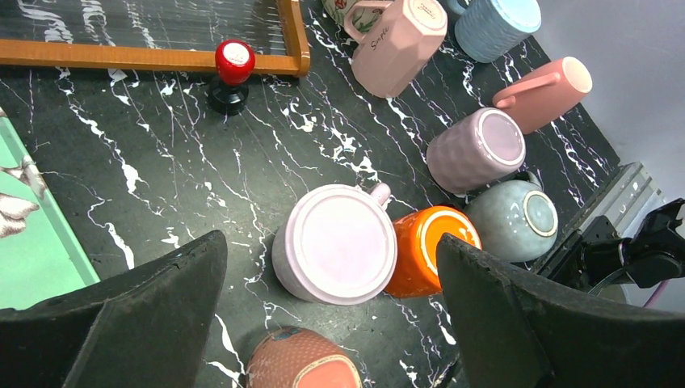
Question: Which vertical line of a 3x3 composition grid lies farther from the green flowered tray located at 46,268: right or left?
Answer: right

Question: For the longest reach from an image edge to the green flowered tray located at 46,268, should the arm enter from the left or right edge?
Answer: right

